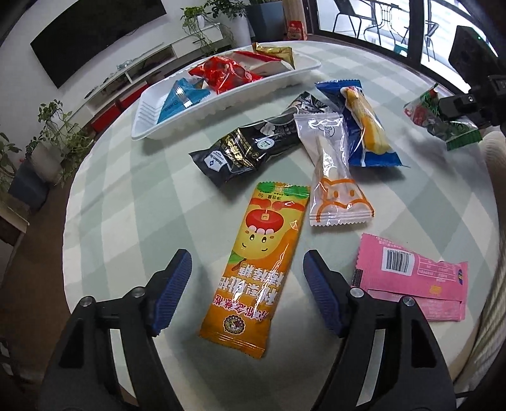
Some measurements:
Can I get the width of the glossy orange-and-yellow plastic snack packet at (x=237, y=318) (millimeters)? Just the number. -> 43
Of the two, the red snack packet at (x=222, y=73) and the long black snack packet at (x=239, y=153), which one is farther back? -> red snack packet
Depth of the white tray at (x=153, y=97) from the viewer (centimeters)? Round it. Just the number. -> 33
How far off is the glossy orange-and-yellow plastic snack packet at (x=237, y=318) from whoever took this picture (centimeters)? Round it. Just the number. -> 11
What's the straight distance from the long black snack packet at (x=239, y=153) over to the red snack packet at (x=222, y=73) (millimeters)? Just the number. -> 174
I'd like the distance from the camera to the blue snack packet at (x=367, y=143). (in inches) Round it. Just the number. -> 5
